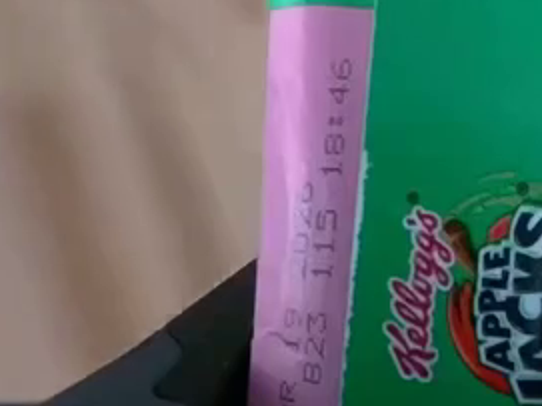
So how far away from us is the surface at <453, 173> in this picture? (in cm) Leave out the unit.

6.3

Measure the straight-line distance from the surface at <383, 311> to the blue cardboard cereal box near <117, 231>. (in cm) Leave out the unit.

blue cardboard cereal box not visible

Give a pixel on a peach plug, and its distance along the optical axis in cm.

no peach plug visible

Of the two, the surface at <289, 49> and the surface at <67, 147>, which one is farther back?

surface at <67, 147>

